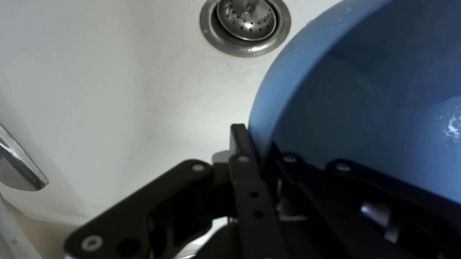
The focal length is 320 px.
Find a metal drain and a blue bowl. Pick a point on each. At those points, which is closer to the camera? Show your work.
Metal drain: at (246, 19), depth ≈ 42.7 cm
Blue bowl: at (381, 91), depth ≈ 18.6 cm
Comparison: 18.6 < 42.7
Closer: blue bowl
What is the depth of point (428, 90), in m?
0.18
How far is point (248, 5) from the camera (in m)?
0.40
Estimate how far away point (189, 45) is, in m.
0.47
